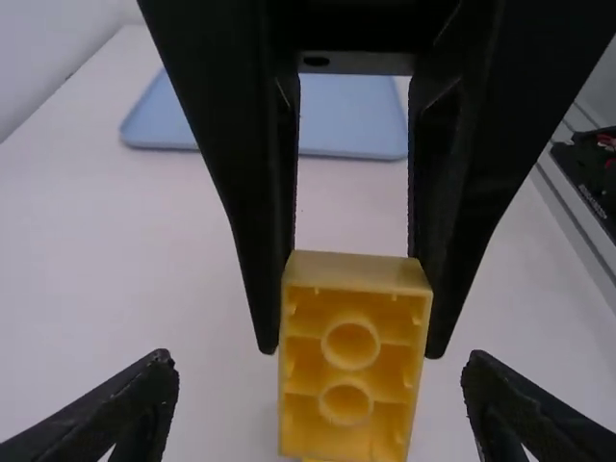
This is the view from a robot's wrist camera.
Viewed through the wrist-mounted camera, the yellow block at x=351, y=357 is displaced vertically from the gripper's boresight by 11 millimetres up.
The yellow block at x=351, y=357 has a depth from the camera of 84 millimetres.
